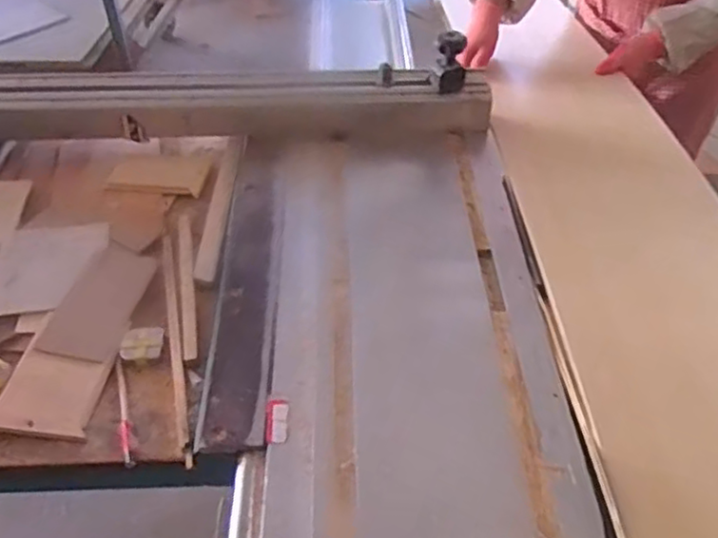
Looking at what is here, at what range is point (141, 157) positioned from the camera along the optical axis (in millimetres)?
955

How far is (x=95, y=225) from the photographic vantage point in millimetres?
854

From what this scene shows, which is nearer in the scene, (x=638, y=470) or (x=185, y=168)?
(x=638, y=470)

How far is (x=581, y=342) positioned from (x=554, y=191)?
0.865ft

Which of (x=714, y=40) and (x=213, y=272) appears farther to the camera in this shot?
(x=714, y=40)

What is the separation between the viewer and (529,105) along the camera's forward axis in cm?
104.8

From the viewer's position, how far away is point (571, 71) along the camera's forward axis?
115.1 cm

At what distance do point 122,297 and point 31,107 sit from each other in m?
0.441

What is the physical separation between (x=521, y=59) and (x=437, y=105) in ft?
1.170

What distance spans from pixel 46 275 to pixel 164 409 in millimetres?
265

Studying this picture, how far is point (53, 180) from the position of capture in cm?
88.5

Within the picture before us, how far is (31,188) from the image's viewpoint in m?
0.871

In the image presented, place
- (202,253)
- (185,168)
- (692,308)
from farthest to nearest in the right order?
1. (185,168)
2. (202,253)
3. (692,308)

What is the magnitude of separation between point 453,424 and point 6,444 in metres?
0.438

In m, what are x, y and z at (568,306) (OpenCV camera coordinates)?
(0.232, 0.042, 0.732)

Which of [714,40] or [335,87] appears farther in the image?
[714,40]

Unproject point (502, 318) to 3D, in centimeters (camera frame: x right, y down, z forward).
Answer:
(15.5, 5.4, 71.6)

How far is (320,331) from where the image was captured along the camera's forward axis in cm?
70.3

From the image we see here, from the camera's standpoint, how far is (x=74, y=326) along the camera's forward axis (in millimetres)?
749

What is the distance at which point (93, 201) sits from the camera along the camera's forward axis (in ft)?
2.892

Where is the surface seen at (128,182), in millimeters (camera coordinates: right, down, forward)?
(-308, -116, 905)

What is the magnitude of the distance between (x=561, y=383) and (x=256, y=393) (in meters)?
0.299

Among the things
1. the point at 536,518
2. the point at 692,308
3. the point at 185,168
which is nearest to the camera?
the point at 536,518
